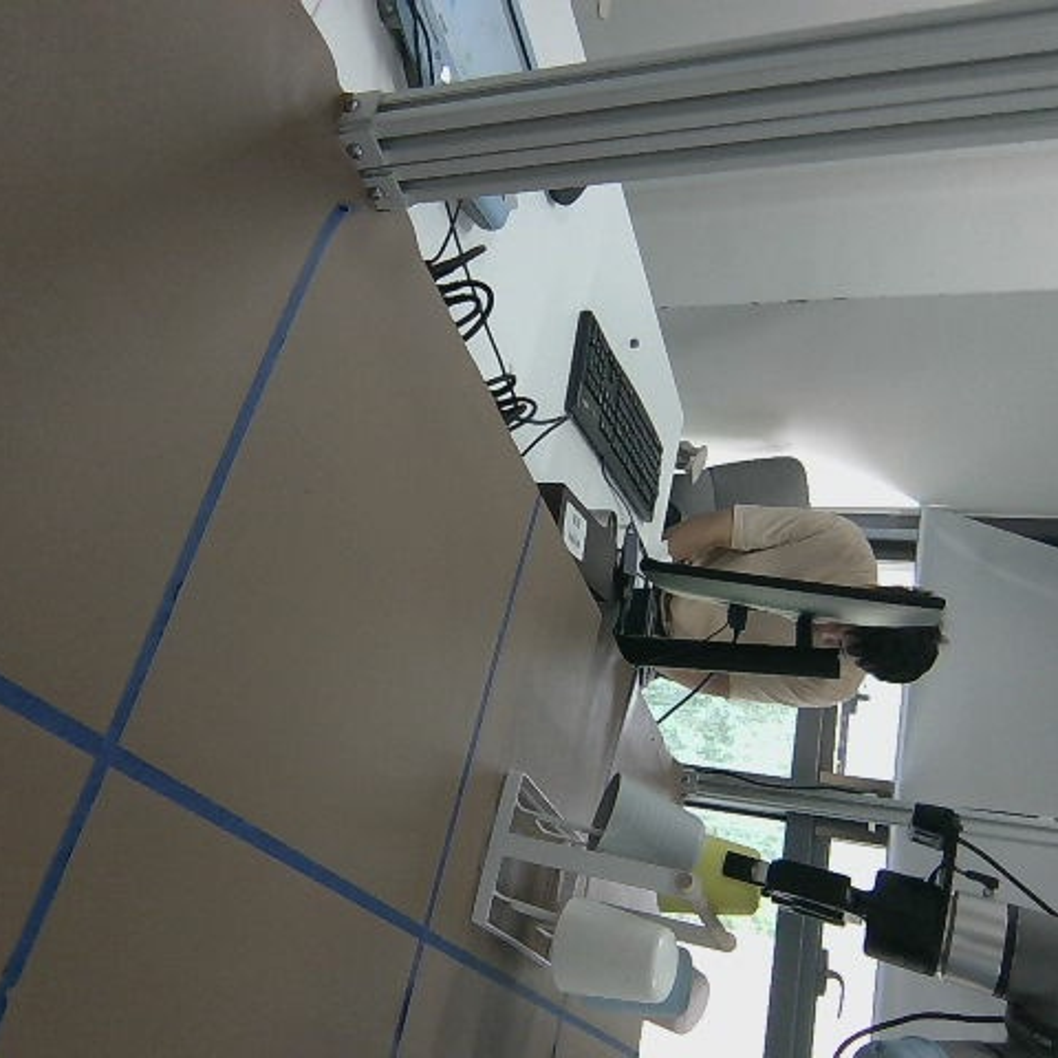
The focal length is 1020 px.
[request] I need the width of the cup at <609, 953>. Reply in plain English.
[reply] About 64 millimetres across.
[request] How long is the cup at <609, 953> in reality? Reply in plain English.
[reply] Approximately 97 millimetres.
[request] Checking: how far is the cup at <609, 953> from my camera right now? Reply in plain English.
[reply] Looks like 797 millimetres.
